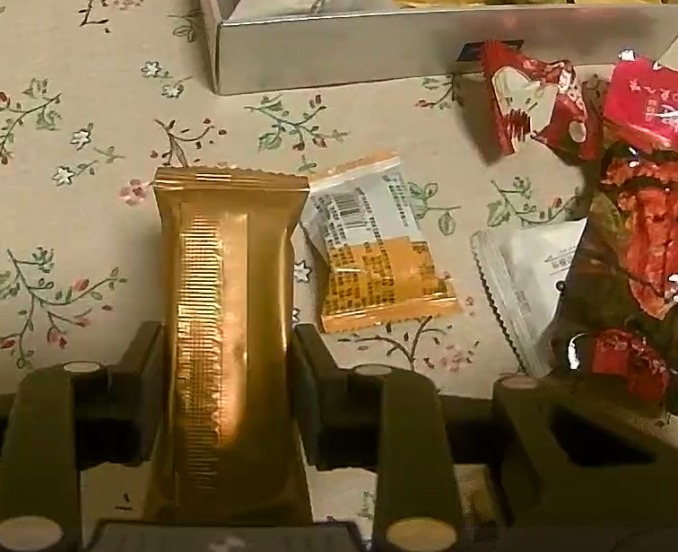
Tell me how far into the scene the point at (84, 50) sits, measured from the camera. ~26.4 centimetres
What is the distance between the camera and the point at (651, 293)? ~24.4 centimetres
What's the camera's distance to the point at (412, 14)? ~25.0 centimetres
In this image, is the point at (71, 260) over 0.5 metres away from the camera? No
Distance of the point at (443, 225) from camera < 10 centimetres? No
